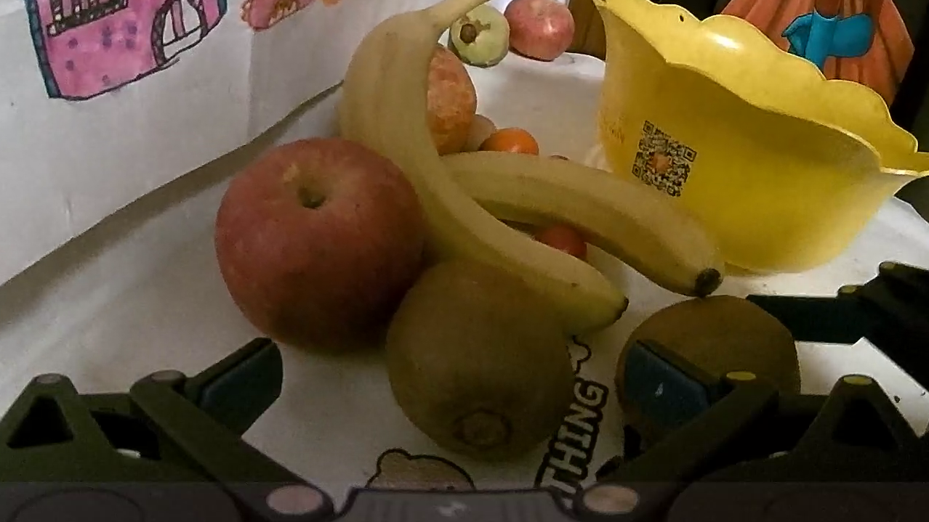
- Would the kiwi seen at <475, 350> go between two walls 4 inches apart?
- Yep.
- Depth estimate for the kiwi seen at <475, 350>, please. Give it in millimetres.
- Around 131 millimetres.
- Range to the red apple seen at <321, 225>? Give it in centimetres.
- Around 14.9 centimetres.
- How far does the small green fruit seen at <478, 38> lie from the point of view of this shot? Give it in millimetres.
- It's about 413 millimetres away.
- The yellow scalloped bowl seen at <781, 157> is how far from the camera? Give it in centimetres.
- About 18.5 centimetres from the camera.
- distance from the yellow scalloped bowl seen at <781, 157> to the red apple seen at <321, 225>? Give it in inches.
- Estimated: 6.8 inches.
